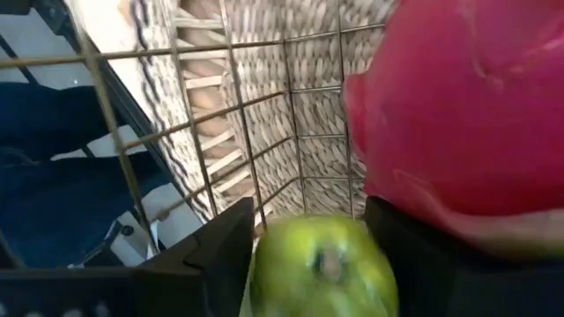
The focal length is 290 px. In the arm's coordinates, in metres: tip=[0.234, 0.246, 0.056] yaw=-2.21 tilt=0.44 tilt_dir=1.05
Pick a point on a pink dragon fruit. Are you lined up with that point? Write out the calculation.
Pink dragon fruit: pixel (449, 114)
Where the gripper would land: (315, 207)
Error right in the image ≈ 0.036 m
Error up in the image ≈ 0.044 m
Image right, in the arm's axes = (cos(yaw), sin(yaw)) = (cos(-2.21), sin(-2.21)) = (-0.597, -0.803)
Image up, in the arm's axes = (-sin(yaw), cos(yaw)) = (0.803, -0.597)
Move = error right × image right + error up × image up = 0.036 × (-0.597, -0.803) + 0.044 × (0.803, -0.597) = (0.014, -0.055) m
New position = tip + move = (0.234, 0.246) + (0.014, -0.055) = (0.248, 0.191) m
Length of the move = √(0.014² + (-0.055)²) = 0.057 m
Lined up (within 0.02 m)? 0.057 ≥ 0.02, so no
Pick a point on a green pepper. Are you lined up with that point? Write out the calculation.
Green pepper: pixel (322, 263)
Where the gripper would land: (315, 207)
Error right in the image ≈ 0.014 m
Error up in the image ≈ 0.007 m, after correcting for the viewing angle (in raw pixels, the point is below the landing spot)
Image right, in the arm's axes = (cos(yaw), sin(yaw)) = (cos(-2.21), sin(-2.21)) = (-0.597, -0.803)
Image up, in the arm's axes = (-sin(yaw), cos(yaw)) = (0.803, -0.597)
Move = error right × image right + error up × image up = 0.014 × (-0.597, -0.803) + 0.007 × (0.803, -0.597) = (-0.003, -0.015) m
New position = tip + move = (0.234, 0.246) + (-0.003, -0.015) = (0.231, 0.231) m
Length of the move = √((-0.003)² + (-0.015)²) = 0.015 m
Lined up (within 0.02 m)? 0.015 < 0.02, so yes
